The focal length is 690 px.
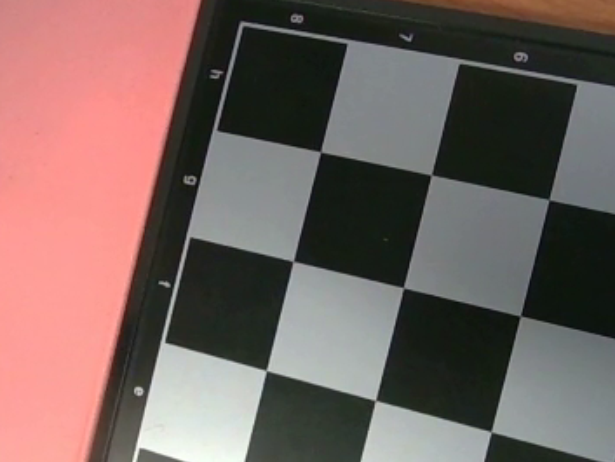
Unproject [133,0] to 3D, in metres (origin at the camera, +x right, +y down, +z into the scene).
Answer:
(-0.056, -0.074, 0.228)

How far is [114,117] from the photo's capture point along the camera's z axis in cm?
22.3

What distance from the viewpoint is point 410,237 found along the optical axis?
187 mm

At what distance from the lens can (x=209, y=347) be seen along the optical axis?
19.4 centimetres

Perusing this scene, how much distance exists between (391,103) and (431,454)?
0.096 meters

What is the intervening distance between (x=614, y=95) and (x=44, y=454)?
0.199m

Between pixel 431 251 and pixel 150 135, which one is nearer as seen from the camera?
pixel 431 251

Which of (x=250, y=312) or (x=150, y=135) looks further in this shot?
(x=150, y=135)

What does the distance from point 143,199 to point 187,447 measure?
0.078 metres

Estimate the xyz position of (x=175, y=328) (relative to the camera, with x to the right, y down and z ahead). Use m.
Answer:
(-0.038, 0.028, 0.197)

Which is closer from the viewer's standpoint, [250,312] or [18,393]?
[250,312]

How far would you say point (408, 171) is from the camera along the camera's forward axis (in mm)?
190

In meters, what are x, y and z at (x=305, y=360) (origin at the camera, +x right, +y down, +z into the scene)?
(0.000, 0.036, 0.188)

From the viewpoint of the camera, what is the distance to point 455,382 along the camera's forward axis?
0.588ft

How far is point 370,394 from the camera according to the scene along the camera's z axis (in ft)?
0.601

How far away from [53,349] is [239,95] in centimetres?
10.0

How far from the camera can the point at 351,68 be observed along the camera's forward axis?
7.76 inches

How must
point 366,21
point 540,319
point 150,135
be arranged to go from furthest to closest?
point 150,135, point 366,21, point 540,319

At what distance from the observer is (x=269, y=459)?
0.611 ft

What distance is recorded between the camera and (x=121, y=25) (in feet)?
0.746

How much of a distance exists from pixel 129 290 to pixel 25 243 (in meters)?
0.048

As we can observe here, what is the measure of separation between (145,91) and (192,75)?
2.4cm

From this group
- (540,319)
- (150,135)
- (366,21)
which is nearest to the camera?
(540,319)
